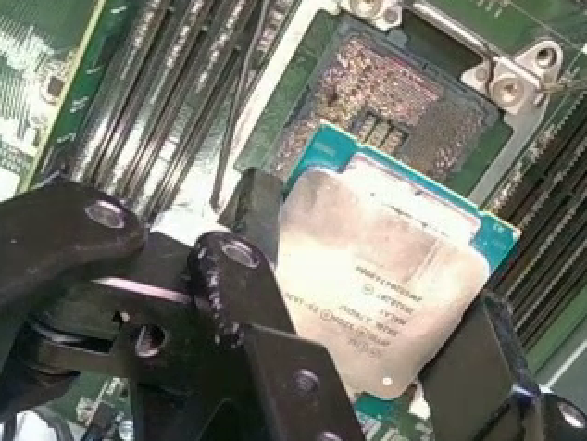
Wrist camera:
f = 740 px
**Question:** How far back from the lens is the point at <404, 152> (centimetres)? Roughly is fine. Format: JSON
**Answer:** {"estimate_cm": 22}

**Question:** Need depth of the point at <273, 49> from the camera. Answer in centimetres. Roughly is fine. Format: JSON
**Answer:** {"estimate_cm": 21}

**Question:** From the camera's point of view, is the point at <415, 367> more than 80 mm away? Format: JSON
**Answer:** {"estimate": true}

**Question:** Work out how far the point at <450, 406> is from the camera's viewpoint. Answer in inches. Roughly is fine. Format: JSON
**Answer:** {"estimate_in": 6}

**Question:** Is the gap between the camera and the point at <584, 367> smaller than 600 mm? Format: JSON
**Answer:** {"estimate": true}

